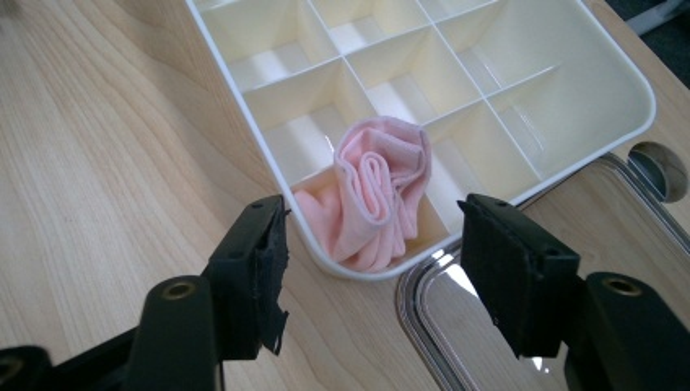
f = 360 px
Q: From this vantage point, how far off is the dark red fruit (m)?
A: I don't see the dark red fruit anywhere in the frame.
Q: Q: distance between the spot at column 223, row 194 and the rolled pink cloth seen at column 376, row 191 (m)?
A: 0.106 meters.
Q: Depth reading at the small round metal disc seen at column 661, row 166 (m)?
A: 0.282 meters.
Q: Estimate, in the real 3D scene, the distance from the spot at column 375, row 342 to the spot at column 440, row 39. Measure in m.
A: 0.185 meters.
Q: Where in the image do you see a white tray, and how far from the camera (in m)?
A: column 619, row 139, 0.173 meters
